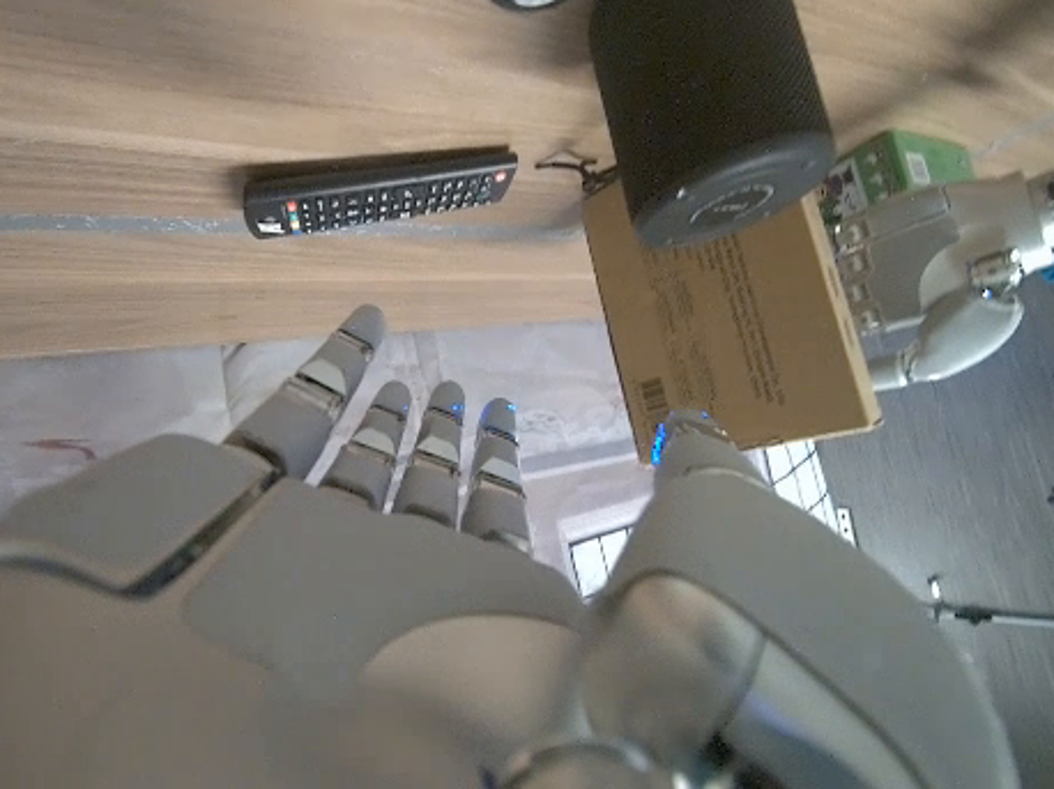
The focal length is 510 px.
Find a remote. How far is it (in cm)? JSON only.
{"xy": [383, 194], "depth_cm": 31.0}
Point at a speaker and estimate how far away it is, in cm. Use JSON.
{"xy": [705, 90], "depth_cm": 19.7}
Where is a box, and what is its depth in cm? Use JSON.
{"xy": [739, 320], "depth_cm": 33.8}
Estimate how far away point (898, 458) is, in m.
1.813
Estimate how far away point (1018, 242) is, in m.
0.332
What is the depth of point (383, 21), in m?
0.220
